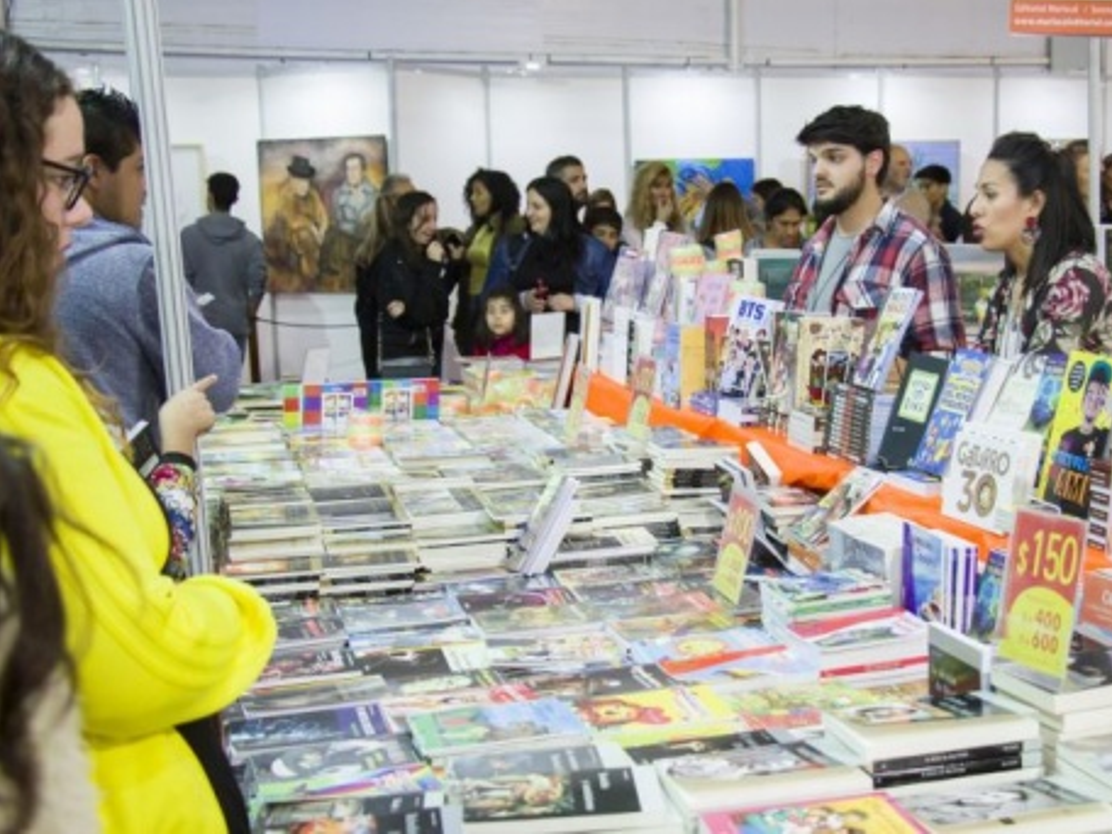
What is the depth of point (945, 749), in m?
1.92
